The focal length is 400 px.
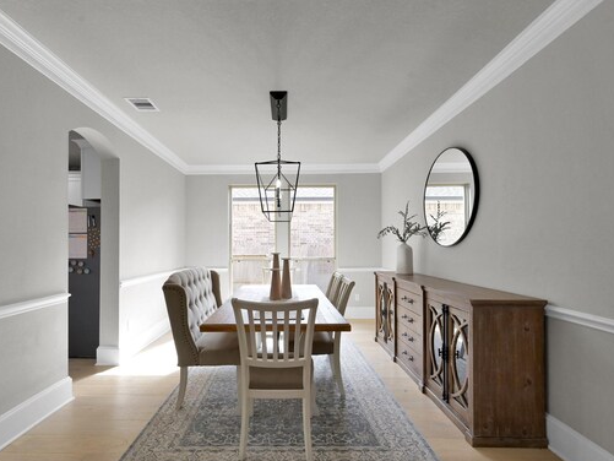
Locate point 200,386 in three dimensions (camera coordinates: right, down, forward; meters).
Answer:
(-0.87, 1.28, 3.19)

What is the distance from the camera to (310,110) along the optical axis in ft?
12.6

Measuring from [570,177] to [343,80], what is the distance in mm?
1679

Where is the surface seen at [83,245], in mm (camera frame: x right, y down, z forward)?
(-2257, 156, 3894)

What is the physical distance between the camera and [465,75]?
316 centimetres

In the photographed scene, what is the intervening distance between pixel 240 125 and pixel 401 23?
2202mm

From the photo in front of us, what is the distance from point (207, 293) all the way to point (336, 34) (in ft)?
7.51

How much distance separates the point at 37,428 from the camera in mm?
2421

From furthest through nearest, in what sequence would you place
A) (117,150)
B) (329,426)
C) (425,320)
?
(117,150) → (425,320) → (329,426)

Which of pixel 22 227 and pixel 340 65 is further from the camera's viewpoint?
pixel 340 65

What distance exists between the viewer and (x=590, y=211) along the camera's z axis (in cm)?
214

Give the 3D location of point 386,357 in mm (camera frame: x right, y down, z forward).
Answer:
(808, 1307, 4162)

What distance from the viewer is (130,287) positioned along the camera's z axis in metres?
4.00

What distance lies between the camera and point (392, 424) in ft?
8.52

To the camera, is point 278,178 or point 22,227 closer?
point 22,227

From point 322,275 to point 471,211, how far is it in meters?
3.33

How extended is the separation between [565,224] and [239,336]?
1.88 metres

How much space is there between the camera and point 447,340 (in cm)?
281

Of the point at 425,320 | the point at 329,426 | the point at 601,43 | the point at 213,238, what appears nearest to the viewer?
the point at 601,43

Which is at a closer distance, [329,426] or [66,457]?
[66,457]

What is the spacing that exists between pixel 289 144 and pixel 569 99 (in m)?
3.20

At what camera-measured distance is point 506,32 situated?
2550 millimetres

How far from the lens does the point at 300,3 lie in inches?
85.6
